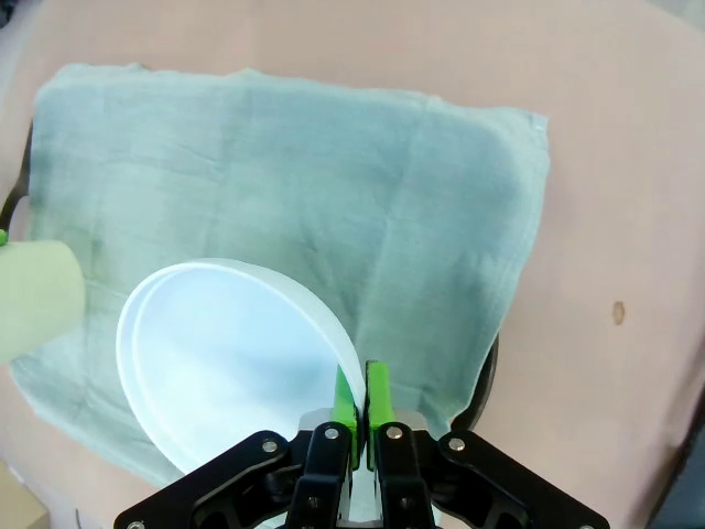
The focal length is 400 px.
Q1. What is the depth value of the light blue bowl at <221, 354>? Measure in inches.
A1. 6.5 inches

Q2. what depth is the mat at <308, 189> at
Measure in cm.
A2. 23.8 centimeters

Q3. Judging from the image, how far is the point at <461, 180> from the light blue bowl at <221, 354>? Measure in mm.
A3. 154 millimeters

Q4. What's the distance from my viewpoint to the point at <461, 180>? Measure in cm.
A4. 21.5 centimeters

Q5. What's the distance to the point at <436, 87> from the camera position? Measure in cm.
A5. 22.8 centimeters

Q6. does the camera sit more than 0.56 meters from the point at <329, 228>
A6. no

